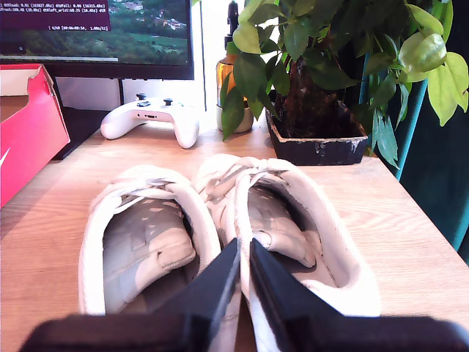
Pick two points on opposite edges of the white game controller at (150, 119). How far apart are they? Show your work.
True span ≈ 14.5 cm
Edge pixels: (108, 114), (199, 125)
Apparent span = √((199 − 108)² + (125 − 114)²) = 92 px
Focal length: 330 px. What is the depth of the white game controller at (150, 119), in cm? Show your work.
Distance from the camera = focal length × true span ÷ apparent span = 330 × 14.5 ÷ 92 = 52.0 cm
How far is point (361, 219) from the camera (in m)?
0.36
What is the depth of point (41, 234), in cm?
33.9
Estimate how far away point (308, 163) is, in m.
0.46
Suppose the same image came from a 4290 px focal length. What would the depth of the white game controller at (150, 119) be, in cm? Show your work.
Distance from the camera = focal length × true span ÷ apparent span = 4290 × 14.5 ÷ 92 = 676.1 cm
